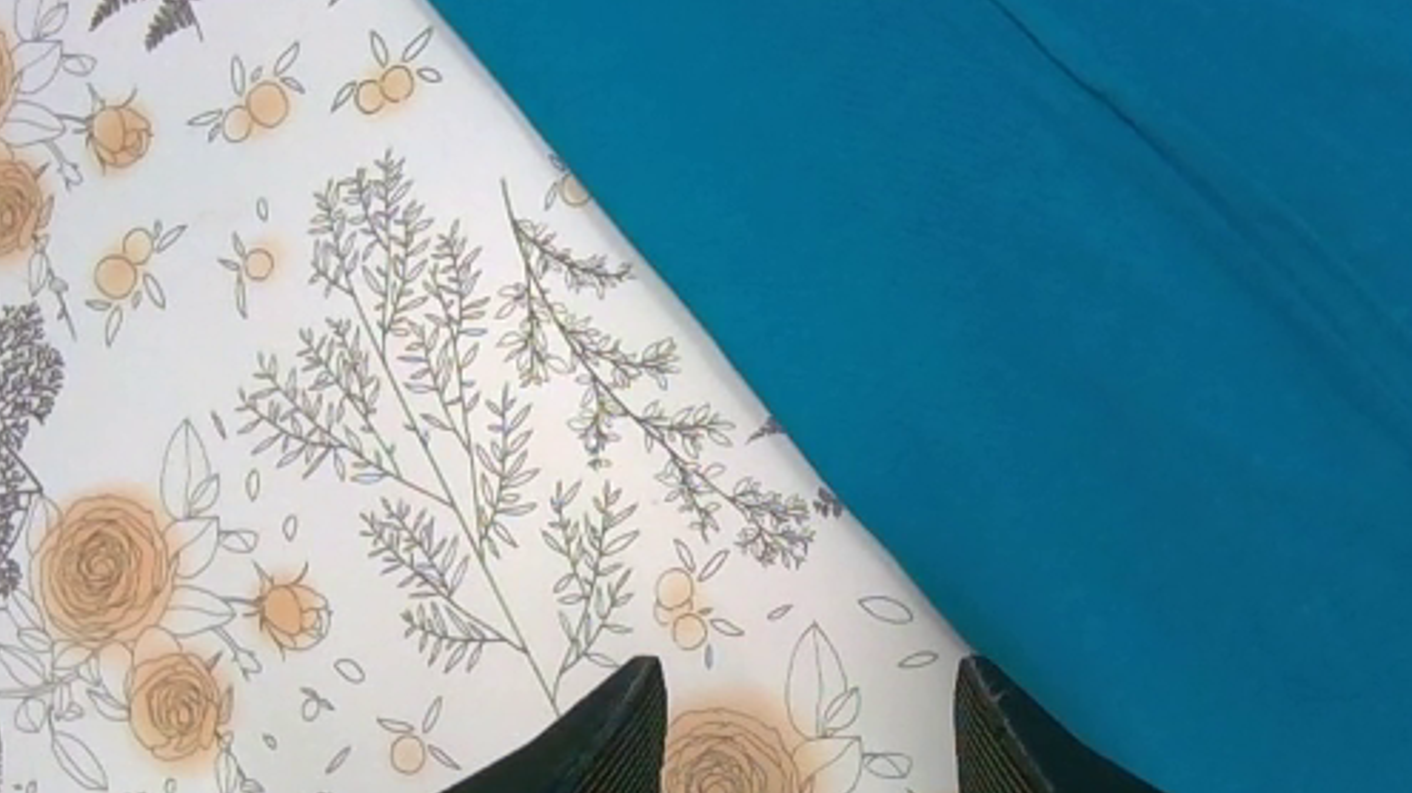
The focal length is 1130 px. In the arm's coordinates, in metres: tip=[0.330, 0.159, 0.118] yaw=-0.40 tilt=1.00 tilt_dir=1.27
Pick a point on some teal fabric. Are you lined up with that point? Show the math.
Teal fabric: at (1210, 235)
Spot straight below the gripper: (880, 680)
Error right in the image ≈ 0.074 m
Error up in the image ≈ 0.097 m
Image right, in the arm's axes = (cos(yaw), sin(yaw)) = (cos(-0.40), sin(-0.40)) = (0.921, -0.389)
Image up, in the arm's axes = (-sin(yaw), cos(yaw)) = (0.389, 0.921)
Move = error right * image right + error up * image up = 0.074 * (0.921, -0.389) + 0.097 * (0.389, 0.921) = (0.106, 0.061) m
Goal = tip + move = (0.330, 0.159) + (0.106, 0.061) = (0.436, 0.220) m
Length of the move = sqrt(0.106^2 + 0.061^2) = 0.122 m
Lined up (within 0.02 m)? 0.122 >= 0.02, so no
